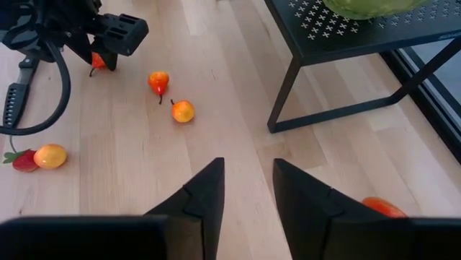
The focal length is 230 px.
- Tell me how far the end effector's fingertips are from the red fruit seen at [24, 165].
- The gap from the gripper tips to the red fruit seen at [24, 165] is around 0.319m.
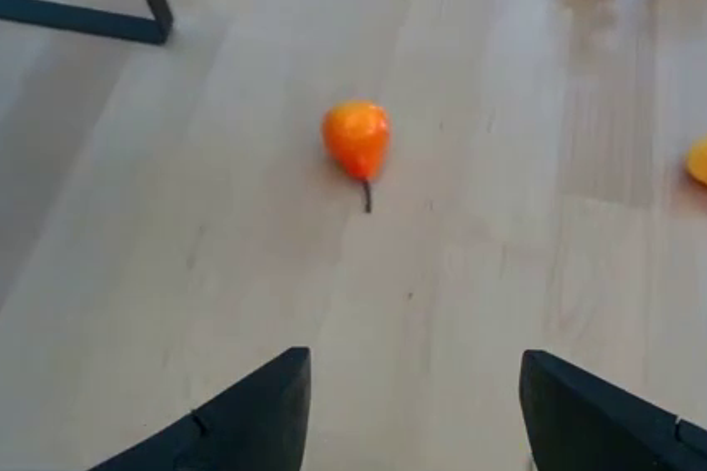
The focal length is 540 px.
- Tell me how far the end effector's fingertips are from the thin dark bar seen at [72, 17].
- The gap from the gripper tips to the thin dark bar seen at [72, 17] is around 0.307m.
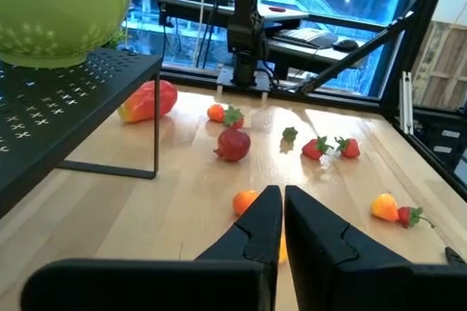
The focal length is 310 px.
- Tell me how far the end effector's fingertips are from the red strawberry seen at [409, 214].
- The gap from the gripper tips to the red strawberry seen at [409, 214] is around 0.338m.
